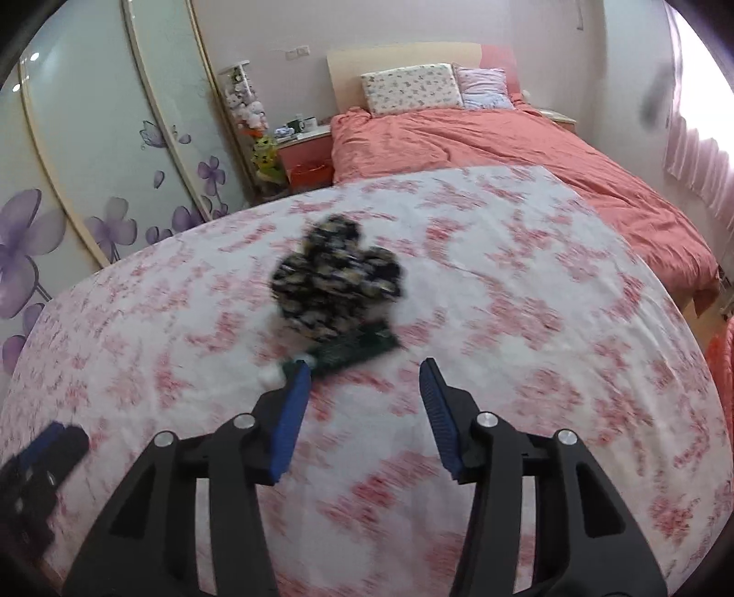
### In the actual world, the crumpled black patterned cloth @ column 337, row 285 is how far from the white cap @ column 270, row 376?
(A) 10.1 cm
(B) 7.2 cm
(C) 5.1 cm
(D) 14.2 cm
(B)

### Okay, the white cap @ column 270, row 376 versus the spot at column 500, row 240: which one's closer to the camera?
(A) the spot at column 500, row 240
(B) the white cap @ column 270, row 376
(B)

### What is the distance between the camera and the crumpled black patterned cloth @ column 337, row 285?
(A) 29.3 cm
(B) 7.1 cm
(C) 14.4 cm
(C)

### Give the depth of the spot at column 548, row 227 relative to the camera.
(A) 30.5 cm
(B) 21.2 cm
(B)

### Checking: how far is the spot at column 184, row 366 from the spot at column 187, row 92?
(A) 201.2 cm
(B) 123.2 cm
(A)

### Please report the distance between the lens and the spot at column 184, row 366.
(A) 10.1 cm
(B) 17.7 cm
(B)

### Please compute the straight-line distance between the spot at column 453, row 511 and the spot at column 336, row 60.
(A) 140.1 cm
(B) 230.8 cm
(B)

